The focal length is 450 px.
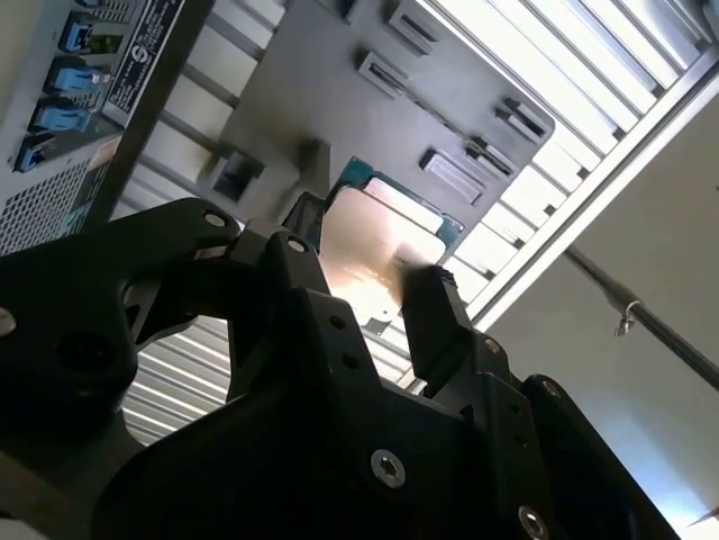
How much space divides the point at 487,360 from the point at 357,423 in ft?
0.174

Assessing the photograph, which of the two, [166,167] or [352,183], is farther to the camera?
[166,167]

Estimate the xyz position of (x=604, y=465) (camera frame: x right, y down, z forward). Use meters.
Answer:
(0.050, 0.040, 0.090)

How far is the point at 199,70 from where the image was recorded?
0.324m

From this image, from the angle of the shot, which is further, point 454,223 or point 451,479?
point 454,223

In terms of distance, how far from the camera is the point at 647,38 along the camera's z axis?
1.100ft

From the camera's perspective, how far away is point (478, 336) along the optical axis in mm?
115

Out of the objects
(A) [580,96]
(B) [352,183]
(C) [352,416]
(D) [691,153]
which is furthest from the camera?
(D) [691,153]

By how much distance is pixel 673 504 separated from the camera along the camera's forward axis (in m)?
2.080

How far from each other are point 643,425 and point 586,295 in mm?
765

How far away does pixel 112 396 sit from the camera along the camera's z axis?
6.1 centimetres

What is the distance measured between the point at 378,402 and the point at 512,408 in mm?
35

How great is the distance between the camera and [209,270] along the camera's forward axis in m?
0.098

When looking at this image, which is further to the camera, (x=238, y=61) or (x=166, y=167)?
(x=166, y=167)

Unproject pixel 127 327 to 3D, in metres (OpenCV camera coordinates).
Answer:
(-0.036, 0.009, 0.070)

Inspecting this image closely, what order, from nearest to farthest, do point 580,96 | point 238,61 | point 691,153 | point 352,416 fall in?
1. point 352,416
2. point 238,61
3. point 580,96
4. point 691,153

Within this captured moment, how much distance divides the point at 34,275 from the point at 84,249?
0.011 m

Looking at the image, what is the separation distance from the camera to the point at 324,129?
1.131 ft

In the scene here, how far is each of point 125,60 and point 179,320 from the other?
0.278 meters

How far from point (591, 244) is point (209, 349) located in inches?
50.39

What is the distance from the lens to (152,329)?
95 mm

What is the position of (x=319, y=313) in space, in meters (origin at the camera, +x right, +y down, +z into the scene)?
(-0.007, 0.008, 0.085)

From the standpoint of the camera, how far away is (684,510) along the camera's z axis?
6.904 ft
